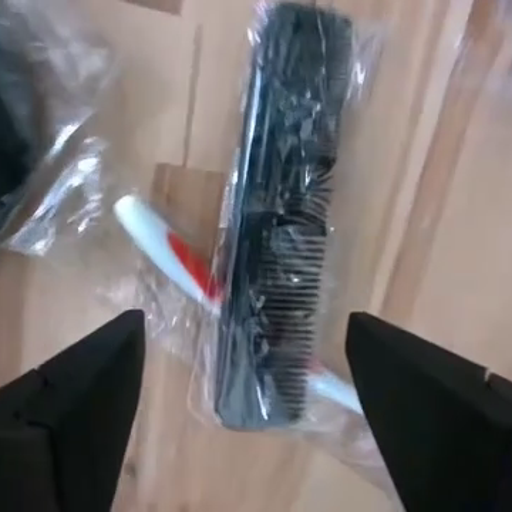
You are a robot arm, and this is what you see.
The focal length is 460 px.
how far left right up down to get on the toothbrush @ x=167, y=256
(in cm) -> Left 2.2 centimetres, up 1.0 centimetres
Say the move that gets the fingers lined up with the wrapped black comb @ x=275, y=228. (in cm) -> Right 1.0 centimetres, up 1.8 centimetres
